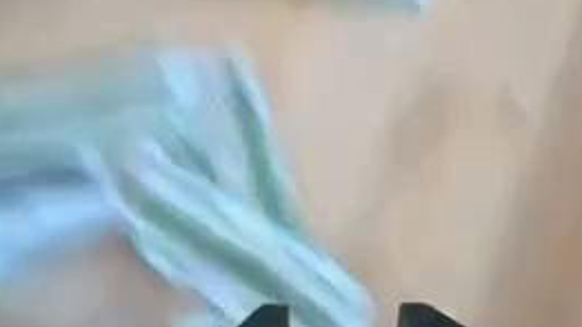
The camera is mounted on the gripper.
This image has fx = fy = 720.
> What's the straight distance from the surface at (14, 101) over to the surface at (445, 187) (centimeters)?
14.8 cm
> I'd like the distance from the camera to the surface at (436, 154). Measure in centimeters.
25.0 cm
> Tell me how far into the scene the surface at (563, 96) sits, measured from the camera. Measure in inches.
10.2 in
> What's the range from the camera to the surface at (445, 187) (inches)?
9.7 in
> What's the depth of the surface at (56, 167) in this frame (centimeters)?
22.8 cm
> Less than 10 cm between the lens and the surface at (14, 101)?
nope
